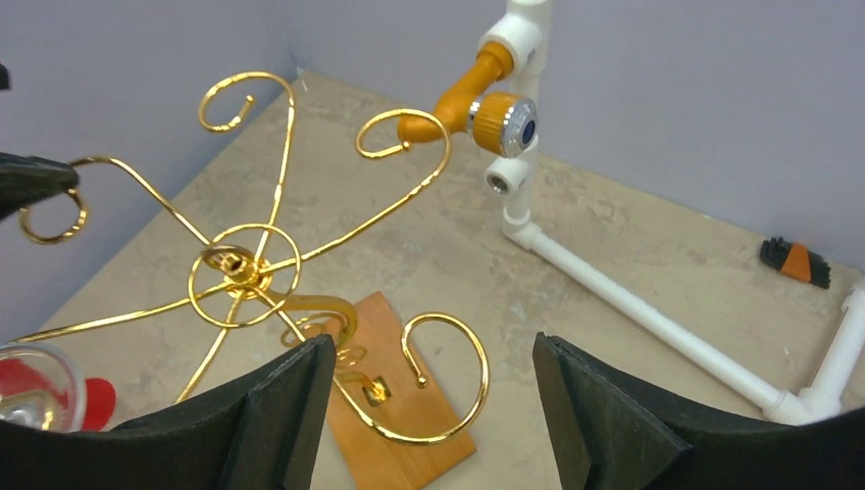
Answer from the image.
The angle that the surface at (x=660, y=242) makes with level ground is 0°.
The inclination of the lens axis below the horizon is 59°.
